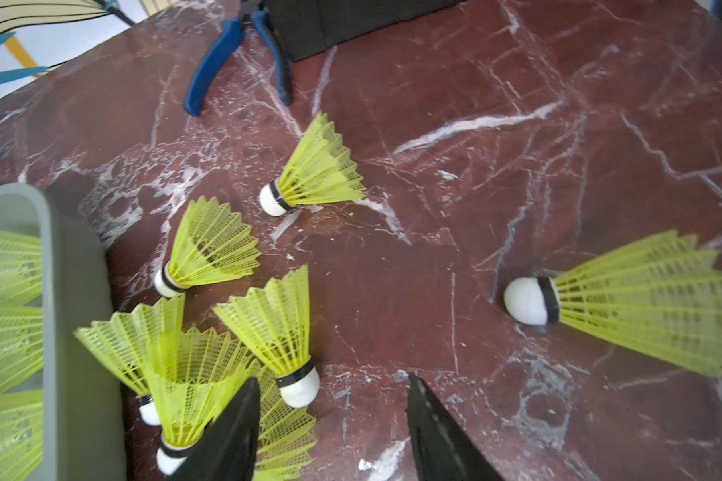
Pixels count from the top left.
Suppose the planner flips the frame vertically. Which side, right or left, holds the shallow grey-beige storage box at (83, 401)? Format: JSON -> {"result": "left"}
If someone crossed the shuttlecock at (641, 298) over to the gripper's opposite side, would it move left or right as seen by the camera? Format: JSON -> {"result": "left"}
